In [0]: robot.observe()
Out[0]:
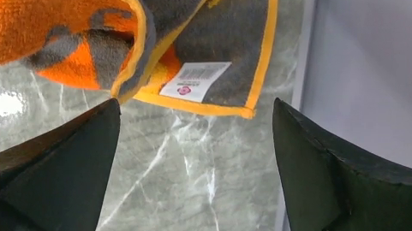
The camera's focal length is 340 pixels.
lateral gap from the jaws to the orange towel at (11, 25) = 61 millimeters left
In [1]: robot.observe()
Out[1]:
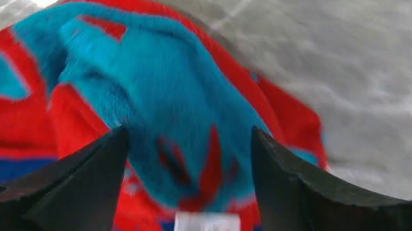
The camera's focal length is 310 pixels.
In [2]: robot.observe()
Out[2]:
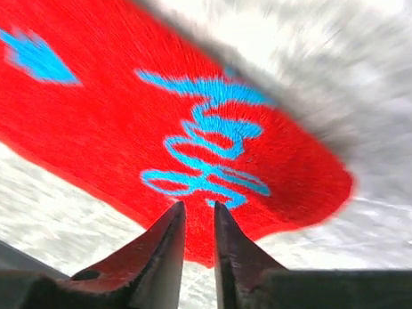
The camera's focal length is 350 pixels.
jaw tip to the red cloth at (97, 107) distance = 68 millimeters
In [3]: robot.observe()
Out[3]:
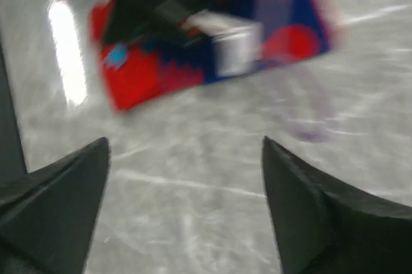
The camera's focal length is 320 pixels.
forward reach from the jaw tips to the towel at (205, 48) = 238 millimeters
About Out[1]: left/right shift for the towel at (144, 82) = 20 millimeters left
